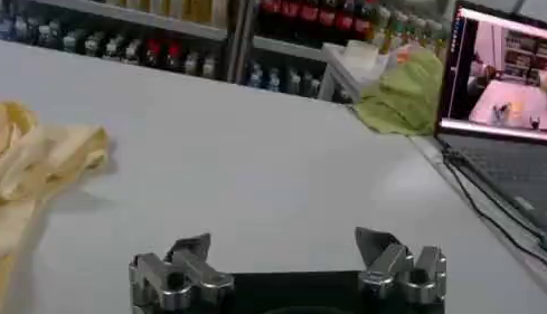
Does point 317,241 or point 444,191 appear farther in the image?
point 444,191

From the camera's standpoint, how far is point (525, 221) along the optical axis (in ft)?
1.62

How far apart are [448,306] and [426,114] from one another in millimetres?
493

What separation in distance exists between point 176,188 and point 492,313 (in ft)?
1.07

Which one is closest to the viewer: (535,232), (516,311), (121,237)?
(121,237)

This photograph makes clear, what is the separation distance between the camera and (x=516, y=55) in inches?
28.26

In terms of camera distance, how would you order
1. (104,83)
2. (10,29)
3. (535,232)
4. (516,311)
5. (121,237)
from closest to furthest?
1. (121,237)
2. (516,311)
3. (535,232)
4. (104,83)
5. (10,29)

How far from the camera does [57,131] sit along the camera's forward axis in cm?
38.5

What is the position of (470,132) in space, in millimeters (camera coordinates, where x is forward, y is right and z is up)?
(711, 381, 48)

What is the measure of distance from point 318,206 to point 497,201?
0.946 ft

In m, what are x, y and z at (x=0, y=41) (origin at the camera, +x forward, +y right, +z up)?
(0.609, -0.449, 0.189)

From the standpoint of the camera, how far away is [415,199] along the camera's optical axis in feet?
1.57

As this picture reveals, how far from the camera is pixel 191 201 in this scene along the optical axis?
370 millimetres

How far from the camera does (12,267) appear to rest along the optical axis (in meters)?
0.26

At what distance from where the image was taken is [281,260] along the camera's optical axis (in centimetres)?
32.8

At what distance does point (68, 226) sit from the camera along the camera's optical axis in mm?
305

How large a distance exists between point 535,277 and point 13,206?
51.4 cm

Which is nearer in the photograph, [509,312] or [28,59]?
[509,312]

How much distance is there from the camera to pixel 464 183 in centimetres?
55.5

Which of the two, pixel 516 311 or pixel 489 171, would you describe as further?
pixel 489 171

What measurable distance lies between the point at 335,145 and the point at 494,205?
24.0 centimetres

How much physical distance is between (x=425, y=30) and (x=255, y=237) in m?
1.38

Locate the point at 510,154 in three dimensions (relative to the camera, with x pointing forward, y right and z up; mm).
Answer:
(679, 440, 4)
